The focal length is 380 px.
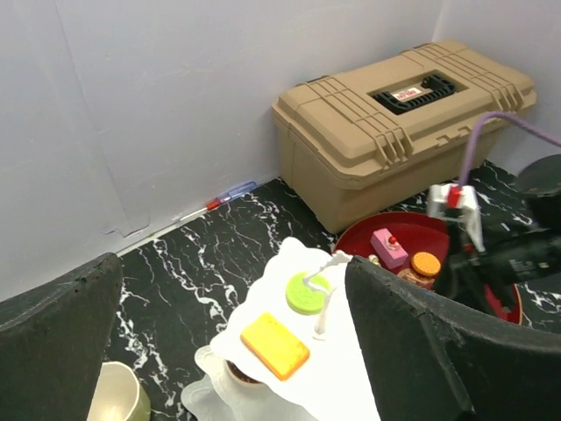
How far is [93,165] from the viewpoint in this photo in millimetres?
587

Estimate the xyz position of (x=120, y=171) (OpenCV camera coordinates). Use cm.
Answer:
(-27.5, -6.7, 62.5)

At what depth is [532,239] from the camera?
0.429m

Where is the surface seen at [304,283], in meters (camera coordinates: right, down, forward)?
(0.022, 0.069, 0.361)

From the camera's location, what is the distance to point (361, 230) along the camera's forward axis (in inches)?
29.31

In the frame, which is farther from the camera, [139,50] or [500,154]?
[500,154]

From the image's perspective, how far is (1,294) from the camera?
605mm

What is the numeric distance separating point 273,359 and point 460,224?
0.916ft

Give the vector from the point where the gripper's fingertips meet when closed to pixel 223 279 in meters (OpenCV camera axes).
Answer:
(-0.083, 0.104, 0.522)

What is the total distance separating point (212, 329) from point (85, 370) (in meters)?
0.522

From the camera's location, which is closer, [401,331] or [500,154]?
[401,331]

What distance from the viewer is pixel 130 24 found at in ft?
1.639

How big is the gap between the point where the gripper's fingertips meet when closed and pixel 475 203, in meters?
0.374

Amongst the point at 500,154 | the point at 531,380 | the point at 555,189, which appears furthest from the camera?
the point at 500,154

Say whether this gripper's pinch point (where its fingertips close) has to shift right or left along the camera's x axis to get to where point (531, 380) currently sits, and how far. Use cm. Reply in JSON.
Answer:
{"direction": "right", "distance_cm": 5.6}

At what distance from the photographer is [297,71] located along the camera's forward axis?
0.735 m

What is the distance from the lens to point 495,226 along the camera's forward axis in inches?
18.40

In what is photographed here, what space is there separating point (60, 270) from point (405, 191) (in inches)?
26.69

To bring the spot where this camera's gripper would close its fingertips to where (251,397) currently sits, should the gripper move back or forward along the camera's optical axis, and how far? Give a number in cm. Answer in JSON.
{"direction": "forward", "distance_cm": 26.4}

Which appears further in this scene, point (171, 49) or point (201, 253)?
point (201, 253)

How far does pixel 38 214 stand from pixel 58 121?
164mm

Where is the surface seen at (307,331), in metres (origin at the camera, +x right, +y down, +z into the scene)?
(0.023, 0.110, 0.348)

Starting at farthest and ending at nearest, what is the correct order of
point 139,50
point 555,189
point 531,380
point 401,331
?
1. point 139,50
2. point 555,189
3. point 401,331
4. point 531,380

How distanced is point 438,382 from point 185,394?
0.525 meters

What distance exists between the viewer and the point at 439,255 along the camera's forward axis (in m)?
0.726

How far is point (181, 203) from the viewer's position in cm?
75.4
